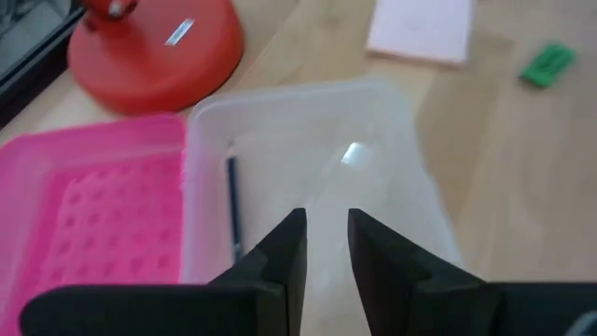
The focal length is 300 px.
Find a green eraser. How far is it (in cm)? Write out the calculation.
Position in the image: (547, 64)
Endpoints: (536, 55), (559, 76)
Size in the image = sqrt((559 - 536)^2 + (76 - 55)^2) = 31 px
Physical size ≈ 2.2 cm
Distance from the camera = focal length * physical size / size in the image = 300 * 2.2 / 31 = 21.3 cm
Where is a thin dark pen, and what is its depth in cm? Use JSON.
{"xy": [231, 202], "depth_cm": 19.4}
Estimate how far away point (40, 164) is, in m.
0.209
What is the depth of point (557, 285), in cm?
3.6
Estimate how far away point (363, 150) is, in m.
0.206
